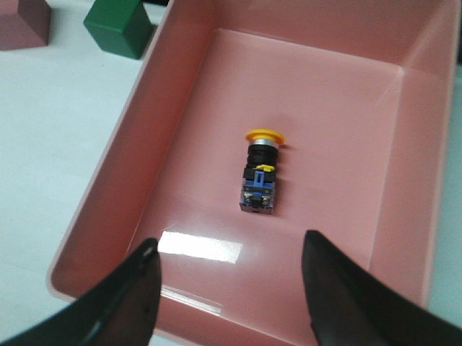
The gap from the gripper tips to the button located at x=260, y=174 is around 20.3 centimetres.
